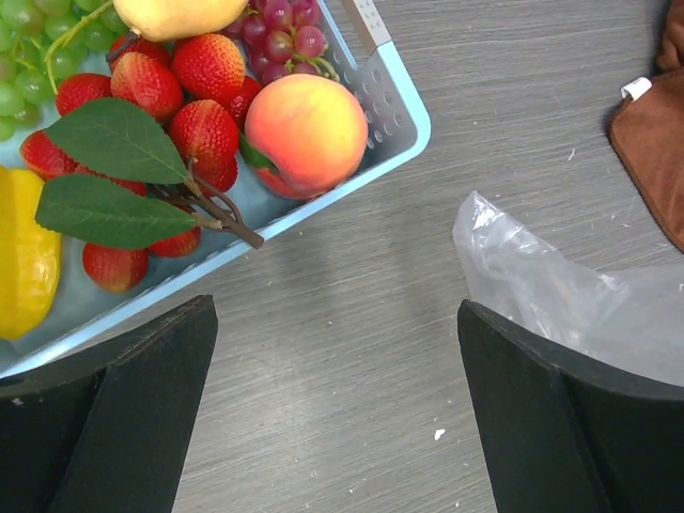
Operator: I want the one farther from the camera, the spot at pixel <432, 155> or the light-blue basket at <398, 126>. Reply in plain English.
Robot: I'd go with the spot at pixel <432, 155>.
Operator: Tell me how far into the scene the yellow-orange peach at <307, 134> sits, measured from the camera. Reply in plain English.
Robot: About 23.5 cm from the camera.
Operator: In this picture, how far from the camera is the spot at pixel <228, 179>? Reply in plain English.
Robot: I'd say 26.0 cm.
Operator: What is the depth value of the spot at pixel <191, 48>? Reply in plain English.
Robot: I'd say 22.5 cm.
